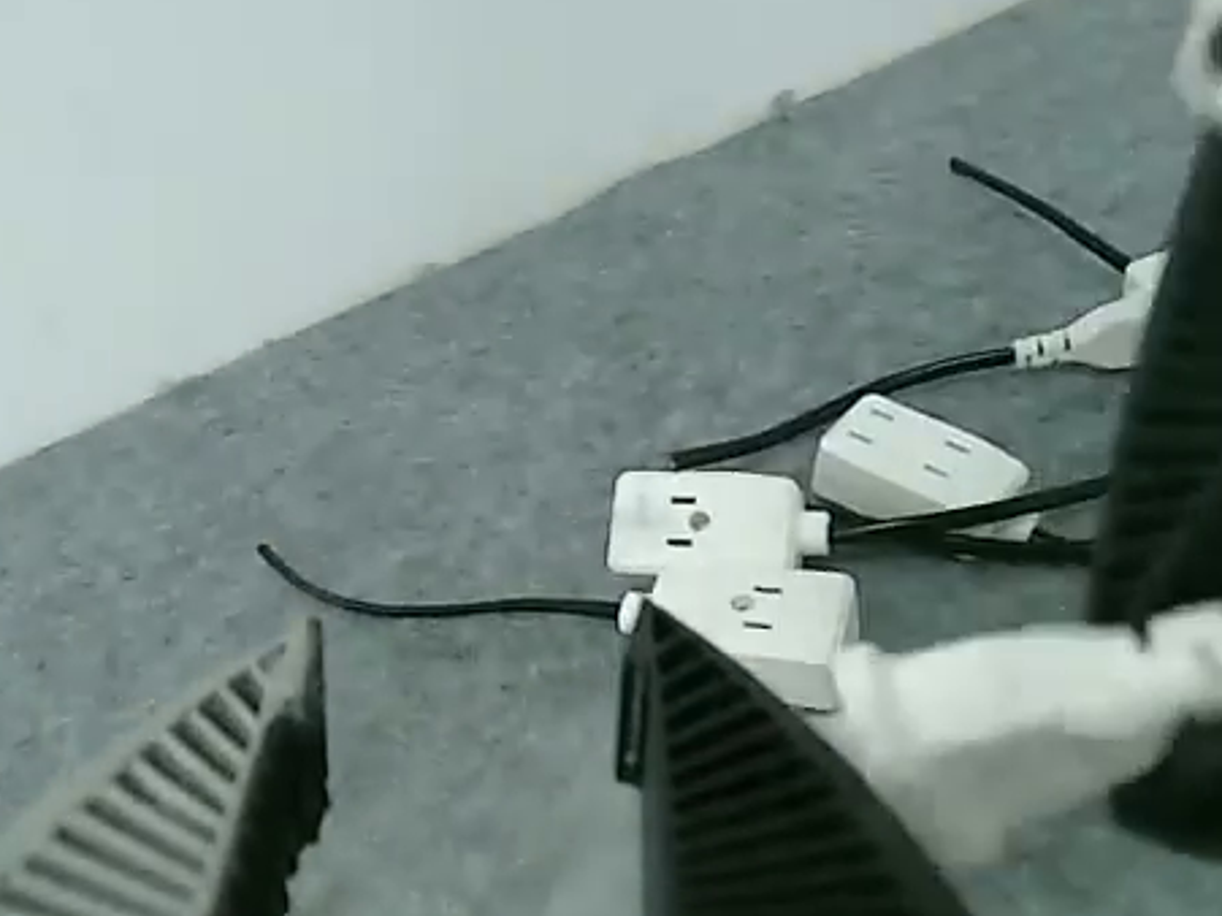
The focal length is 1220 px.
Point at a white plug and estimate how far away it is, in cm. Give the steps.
Location: (887, 462)
Edge pixels: (824, 437), (991, 500)
Size in the image = √((991 − 824)² + (500 − 437)²) = 178 px
Physical size ≈ 4.4 cm
Depth = focal length × physical size / size in the image = 1220 × 4.4 / 178 = 30.2 cm
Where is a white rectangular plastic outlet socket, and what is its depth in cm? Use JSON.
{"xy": [787, 624], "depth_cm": 28.8}
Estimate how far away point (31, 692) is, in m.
0.36
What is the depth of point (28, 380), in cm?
45.7
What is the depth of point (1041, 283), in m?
0.40
